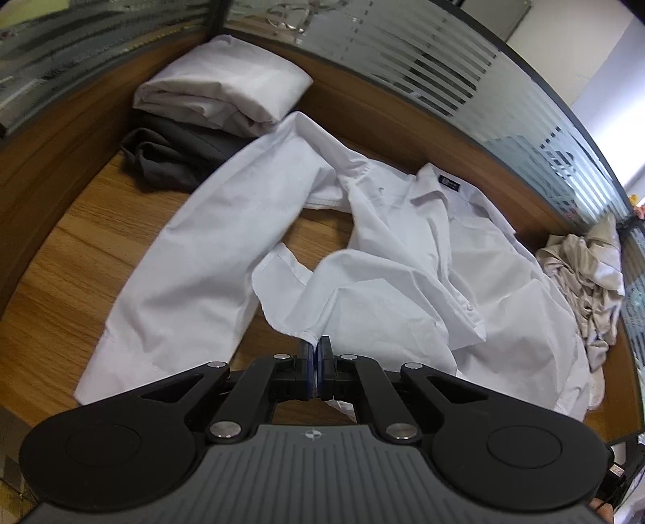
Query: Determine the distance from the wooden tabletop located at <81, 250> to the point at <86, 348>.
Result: About 10.7 cm, straight-line.
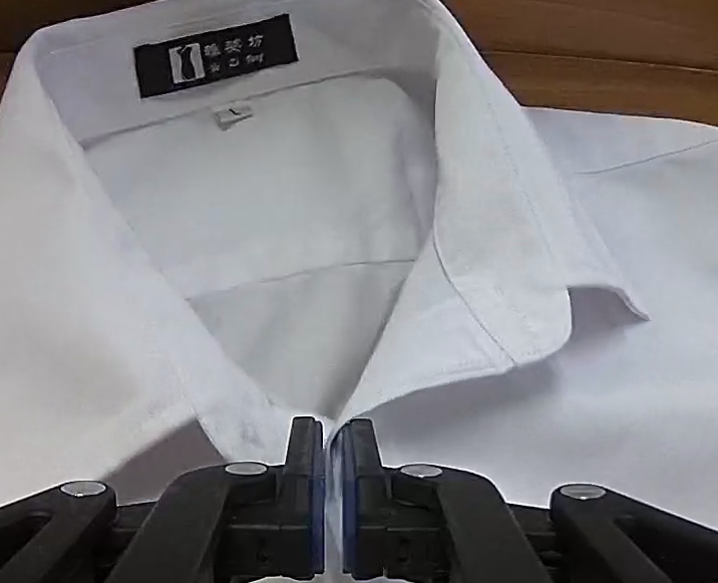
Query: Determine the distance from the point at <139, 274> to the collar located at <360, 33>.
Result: About 13.1 cm, straight-line.
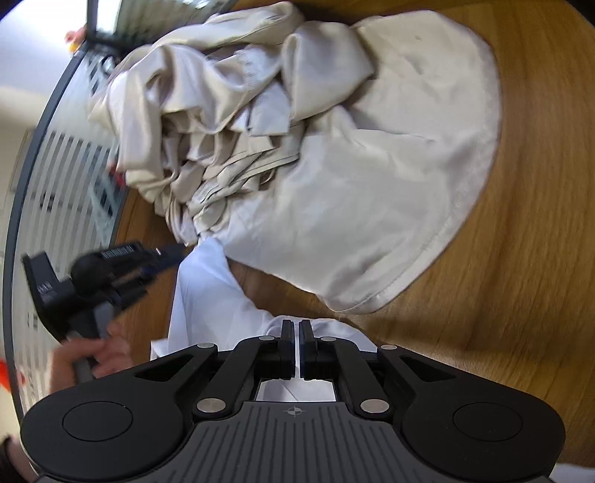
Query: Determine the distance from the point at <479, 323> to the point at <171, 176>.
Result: About 36.0 cm, straight-line.
